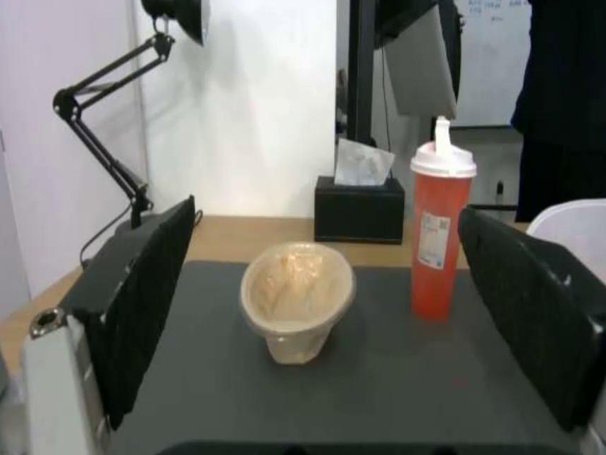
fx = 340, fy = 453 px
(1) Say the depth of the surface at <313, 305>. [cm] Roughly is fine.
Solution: 51cm
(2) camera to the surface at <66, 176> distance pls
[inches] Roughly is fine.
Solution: 37in
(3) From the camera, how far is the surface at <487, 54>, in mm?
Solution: 2486mm
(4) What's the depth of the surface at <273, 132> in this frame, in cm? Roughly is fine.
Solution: 91cm
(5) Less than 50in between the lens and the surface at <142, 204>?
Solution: yes
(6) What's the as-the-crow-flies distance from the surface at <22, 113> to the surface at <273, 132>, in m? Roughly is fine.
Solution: 0.69m
